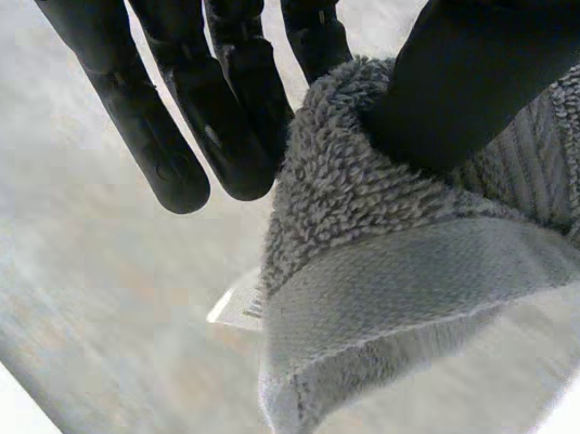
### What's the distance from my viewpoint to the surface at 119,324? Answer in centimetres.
about 68.6 centimeters

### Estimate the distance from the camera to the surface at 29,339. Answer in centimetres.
about 68.7 centimeters

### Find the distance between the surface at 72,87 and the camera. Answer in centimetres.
about 77.4 centimeters

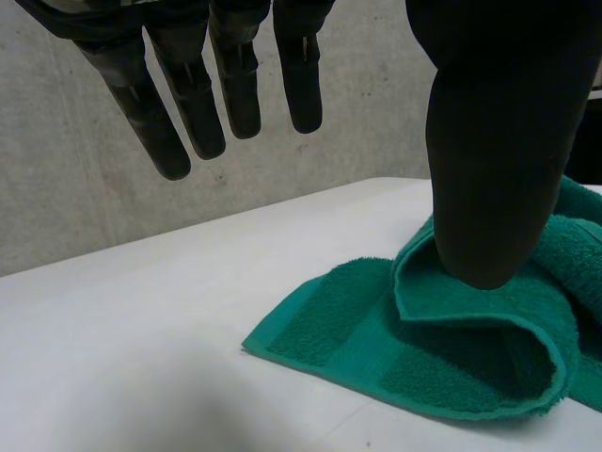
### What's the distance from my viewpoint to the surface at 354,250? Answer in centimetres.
about 44.4 centimeters

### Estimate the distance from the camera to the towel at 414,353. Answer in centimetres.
about 23.5 centimeters

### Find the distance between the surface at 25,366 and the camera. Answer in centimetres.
about 28.7 centimeters

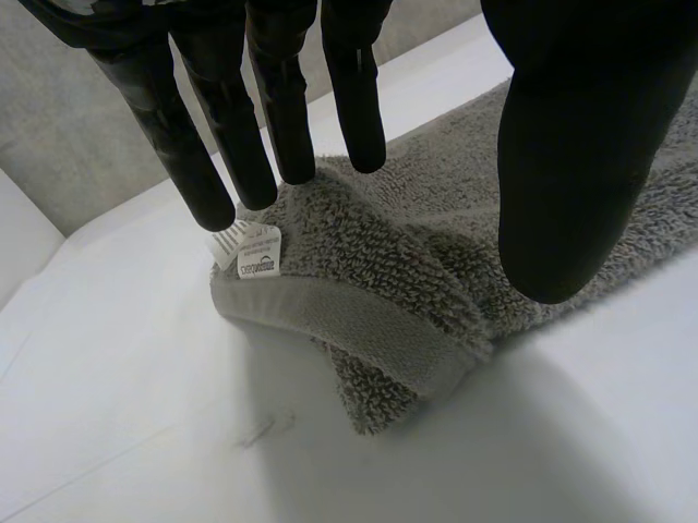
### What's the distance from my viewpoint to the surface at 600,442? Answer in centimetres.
about 11.3 centimeters

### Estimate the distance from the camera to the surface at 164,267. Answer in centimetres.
about 34.4 centimeters

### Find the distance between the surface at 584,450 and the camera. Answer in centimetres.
about 11.3 centimeters

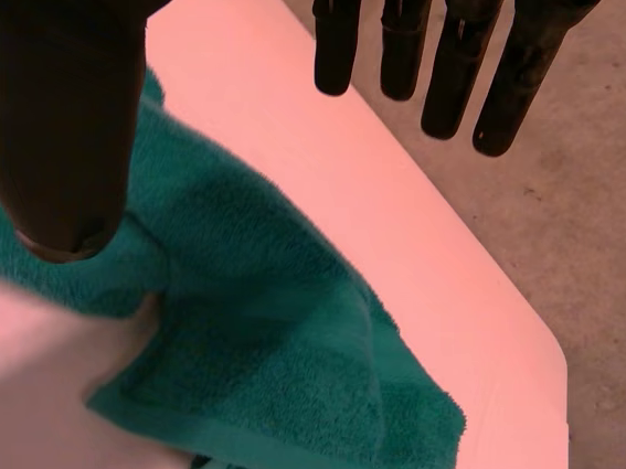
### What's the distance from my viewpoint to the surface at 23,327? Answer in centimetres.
about 21.1 centimeters

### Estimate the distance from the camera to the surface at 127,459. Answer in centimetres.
about 20.8 centimeters

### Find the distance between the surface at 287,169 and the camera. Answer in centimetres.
about 43.1 centimeters

